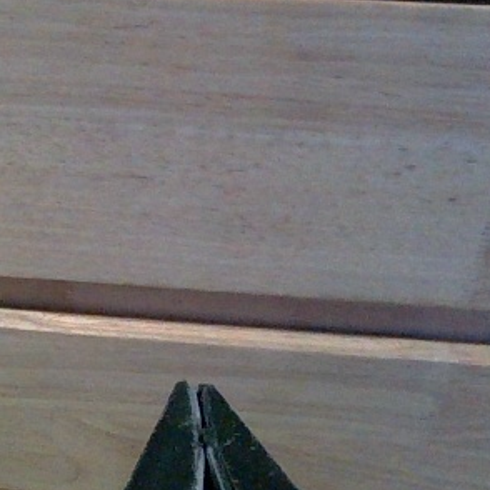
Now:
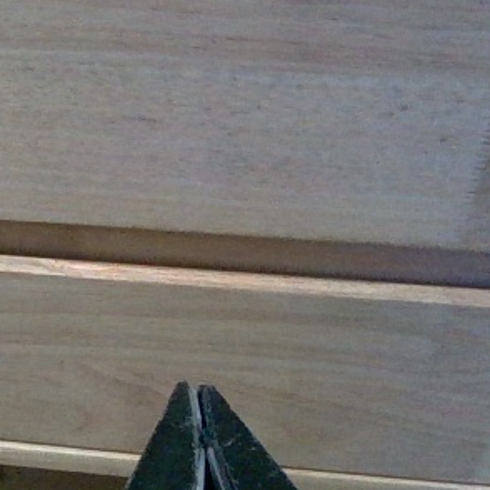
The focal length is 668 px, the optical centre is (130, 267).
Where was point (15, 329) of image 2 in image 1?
[2, 382]
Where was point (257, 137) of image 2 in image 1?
[255, 195]
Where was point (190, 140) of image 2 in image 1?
[184, 198]
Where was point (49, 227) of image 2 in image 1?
[36, 281]
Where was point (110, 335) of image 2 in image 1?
[101, 390]
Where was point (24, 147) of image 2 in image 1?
[8, 203]
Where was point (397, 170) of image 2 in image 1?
[402, 230]
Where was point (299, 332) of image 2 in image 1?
[298, 389]
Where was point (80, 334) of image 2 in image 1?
[70, 388]
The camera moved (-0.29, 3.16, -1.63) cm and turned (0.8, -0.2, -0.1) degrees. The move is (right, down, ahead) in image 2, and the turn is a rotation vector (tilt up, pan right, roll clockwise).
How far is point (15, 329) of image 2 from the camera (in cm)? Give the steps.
In image 1: (2, 382)
Lens distortion: small
Without the rotation = (2, 382) rotated by (-0.8, 0.2, 0.1) degrees = (4, 391)
Shift in y = 391 - 329 = 62 px
Pixels from centre = 391 - 267 = 124 px
Depth = (focal length * move down - pixels from centre * move ahead) / shift = (668 * 3.16 - 124 * (-1.63)) / 62 = (2110.88 - (-202.12)) / 62 = 2313 / 62 = 37.3 cm
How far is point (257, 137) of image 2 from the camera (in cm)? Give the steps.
In image 1: (255, 195)
Lens distortion: small
Without the rotation = (255, 195) rotated by (-0.8, 0.2, 0.1) degrees = (257, 205)
Shift in y = 205 - 137 = 68 px
Pixels from centre = 205 - 267 = -62 px
Depth = (focal length * move down - pixels from centre * move ahead) / shift = (668 * 3.16 - (-62) * (-1.63)) / 68 = (2110.88 - 101.06) / 68 = 2009.82 / 68 = 29.6 cm
